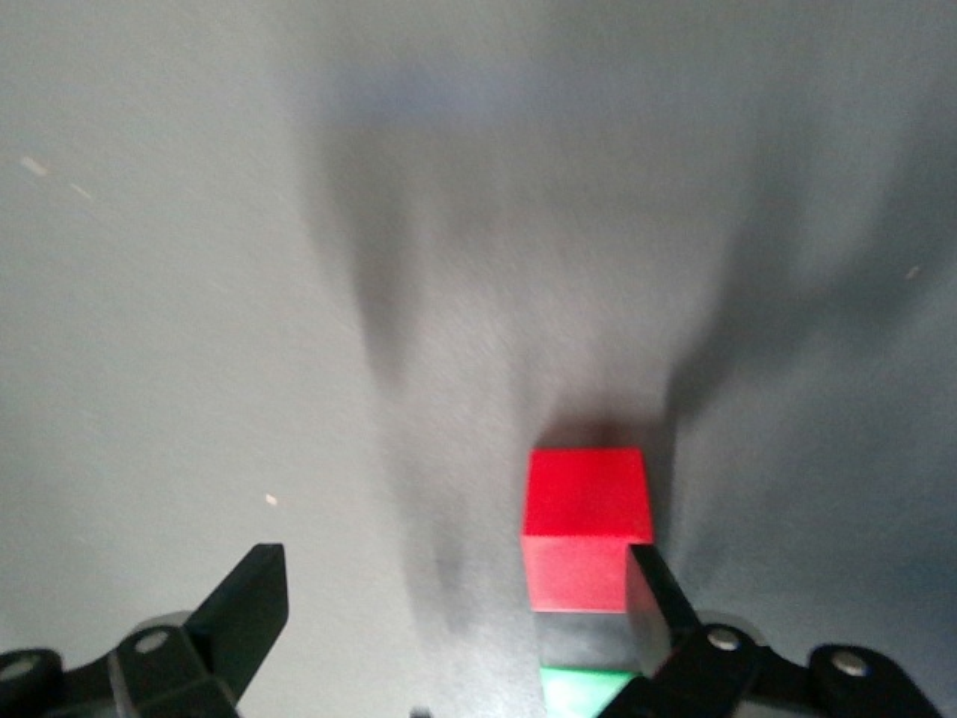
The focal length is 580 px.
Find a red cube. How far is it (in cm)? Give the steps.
Position in the image: (586, 501)
Opposite edges: (587, 449), (587, 611)
Size in pixels = 611 - 449 = 162 px
Real size ≈ 4.4 cm
Distance = focal length × real size / size in pixels = 580 × 4.4 / 162 = 15.8 cm
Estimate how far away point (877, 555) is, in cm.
17.9
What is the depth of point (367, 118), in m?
0.13
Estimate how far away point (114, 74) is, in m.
0.14
